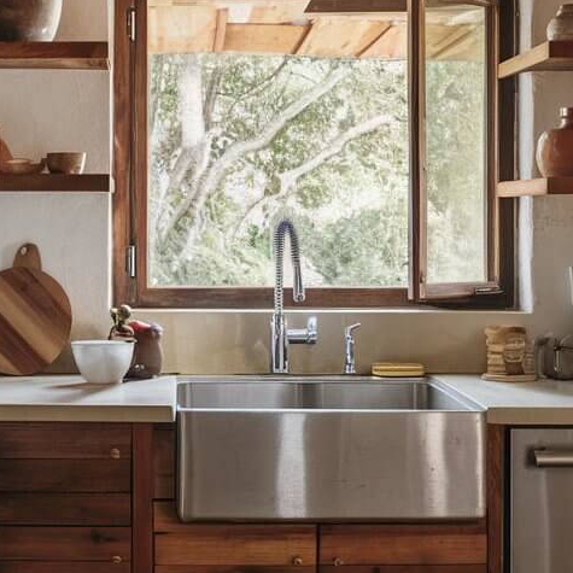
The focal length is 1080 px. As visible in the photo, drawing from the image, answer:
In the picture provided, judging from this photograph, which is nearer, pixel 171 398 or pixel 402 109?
pixel 171 398

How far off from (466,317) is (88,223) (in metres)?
1.09

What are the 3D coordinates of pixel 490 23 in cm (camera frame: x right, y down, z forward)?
(58, -75, 315)

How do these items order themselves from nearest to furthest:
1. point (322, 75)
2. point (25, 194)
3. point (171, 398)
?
point (171, 398) → point (25, 194) → point (322, 75)

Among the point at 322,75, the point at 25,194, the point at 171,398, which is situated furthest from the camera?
the point at 322,75

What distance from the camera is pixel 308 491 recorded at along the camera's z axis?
7.92 feet

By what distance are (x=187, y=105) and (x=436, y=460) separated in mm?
1473

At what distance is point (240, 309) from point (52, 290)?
1.77 feet

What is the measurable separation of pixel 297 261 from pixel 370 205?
578 millimetres

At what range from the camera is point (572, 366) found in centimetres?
306

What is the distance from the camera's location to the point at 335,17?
3.25m

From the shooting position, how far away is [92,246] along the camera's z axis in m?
2.97

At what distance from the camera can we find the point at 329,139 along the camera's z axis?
352 centimetres

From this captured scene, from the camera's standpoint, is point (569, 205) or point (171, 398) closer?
point (171, 398)

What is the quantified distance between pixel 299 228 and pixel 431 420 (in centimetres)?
112

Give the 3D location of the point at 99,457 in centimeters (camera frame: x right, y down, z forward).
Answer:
(-42, 39, 240)

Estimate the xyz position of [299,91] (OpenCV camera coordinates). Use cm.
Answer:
(4, -64, 355)

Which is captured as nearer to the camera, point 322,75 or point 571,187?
point 571,187

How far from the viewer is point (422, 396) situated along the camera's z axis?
296 cm

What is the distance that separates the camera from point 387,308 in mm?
3195

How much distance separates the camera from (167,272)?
3302 millimetres

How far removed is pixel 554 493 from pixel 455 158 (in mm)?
1013

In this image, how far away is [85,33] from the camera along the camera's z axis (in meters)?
2.95
